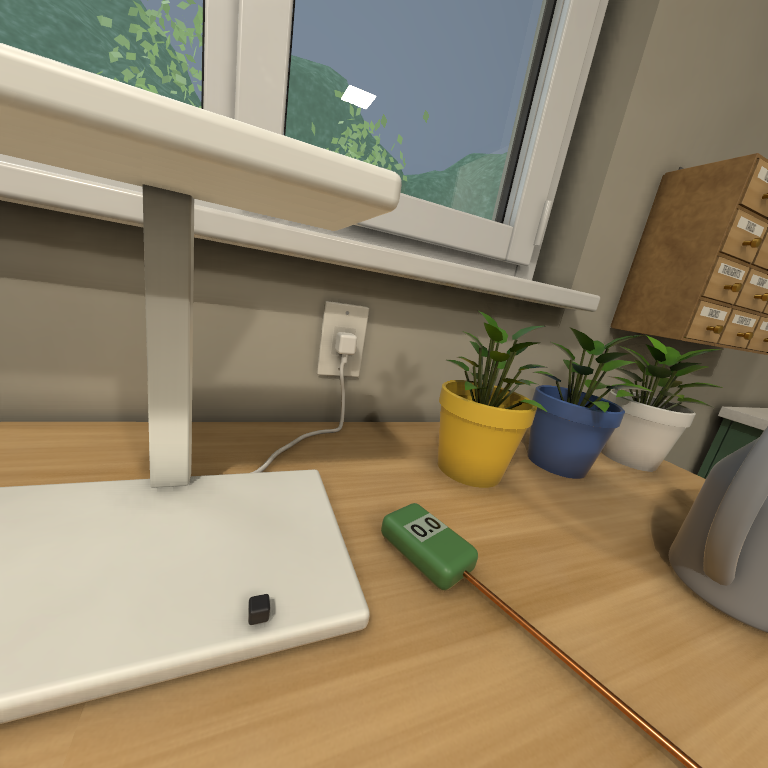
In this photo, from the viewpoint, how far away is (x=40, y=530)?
239mm

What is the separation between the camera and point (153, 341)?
0.870 feet

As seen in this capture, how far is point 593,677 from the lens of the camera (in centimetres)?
20.6

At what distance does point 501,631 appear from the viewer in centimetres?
24.1

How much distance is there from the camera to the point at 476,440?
40.0 cm

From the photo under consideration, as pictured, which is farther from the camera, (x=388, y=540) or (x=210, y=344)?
(x=210, y=344)

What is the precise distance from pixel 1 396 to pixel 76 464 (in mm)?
167

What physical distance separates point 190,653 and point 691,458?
55.48 inches

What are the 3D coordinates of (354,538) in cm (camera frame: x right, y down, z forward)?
(-2.7, 14.0, 30.5)

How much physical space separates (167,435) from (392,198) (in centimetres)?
26.3

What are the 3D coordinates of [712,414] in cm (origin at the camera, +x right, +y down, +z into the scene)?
(100.9, 9.4, 103.7)

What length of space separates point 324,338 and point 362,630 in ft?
1.24

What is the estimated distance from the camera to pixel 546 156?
0.62m

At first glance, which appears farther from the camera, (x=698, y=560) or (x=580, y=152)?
(x=580, y=152)

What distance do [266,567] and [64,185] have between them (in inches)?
15.19

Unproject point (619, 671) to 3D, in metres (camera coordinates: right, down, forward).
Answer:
(0.159, 0.194, 0.227)

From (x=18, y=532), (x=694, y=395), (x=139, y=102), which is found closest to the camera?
(x=139, y=102)

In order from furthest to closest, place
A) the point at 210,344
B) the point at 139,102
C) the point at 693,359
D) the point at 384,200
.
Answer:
the point at 693,359 → the point at 210,344 → the point at 384,200 → the point at 139,102

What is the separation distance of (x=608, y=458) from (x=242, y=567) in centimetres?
60.8

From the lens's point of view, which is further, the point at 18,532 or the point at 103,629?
the point at 18,532

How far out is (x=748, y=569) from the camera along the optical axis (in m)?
0.28

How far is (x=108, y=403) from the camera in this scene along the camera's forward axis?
44.0 centimetres

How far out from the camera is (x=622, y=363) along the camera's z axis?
1.631 feet
